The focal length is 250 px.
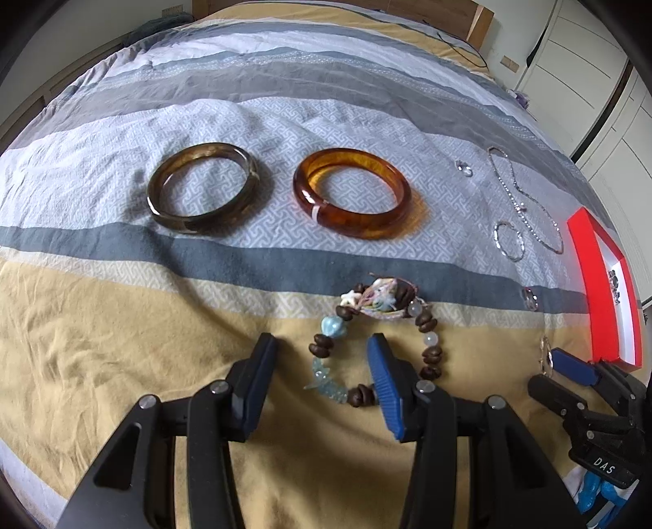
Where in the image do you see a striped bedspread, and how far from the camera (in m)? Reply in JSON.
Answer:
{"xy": [122, 325], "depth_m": 0.094}

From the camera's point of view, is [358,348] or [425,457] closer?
[425,457]

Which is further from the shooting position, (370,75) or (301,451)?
(370,75)

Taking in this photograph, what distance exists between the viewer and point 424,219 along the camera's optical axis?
0.503 ft

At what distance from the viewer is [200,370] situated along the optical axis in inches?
3.58

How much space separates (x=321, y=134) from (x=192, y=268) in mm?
146

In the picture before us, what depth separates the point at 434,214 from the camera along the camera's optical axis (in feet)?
0.519

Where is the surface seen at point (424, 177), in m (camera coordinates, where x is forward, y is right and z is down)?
(0.176, 0.080, -0.076)

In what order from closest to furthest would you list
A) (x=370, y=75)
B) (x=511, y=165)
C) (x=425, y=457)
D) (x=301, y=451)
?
(x=425, y=457), (x=301, y=451), (x=511, y=165), (x=370, y=75)

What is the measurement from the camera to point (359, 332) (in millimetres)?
112

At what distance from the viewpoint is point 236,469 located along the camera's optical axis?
0.077 metres

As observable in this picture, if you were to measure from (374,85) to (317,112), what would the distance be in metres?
0.127

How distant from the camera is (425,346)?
11.4cm

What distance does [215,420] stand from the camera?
0.197 feet

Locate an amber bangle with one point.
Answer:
[352,193]

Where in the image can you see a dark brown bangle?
[203, 189]

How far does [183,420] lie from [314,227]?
11.3 cm

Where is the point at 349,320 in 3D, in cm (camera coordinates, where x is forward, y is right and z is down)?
(11.4, 1.2, 2.1)

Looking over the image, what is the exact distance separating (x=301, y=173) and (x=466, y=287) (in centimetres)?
12.2

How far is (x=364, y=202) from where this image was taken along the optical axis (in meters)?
0.149
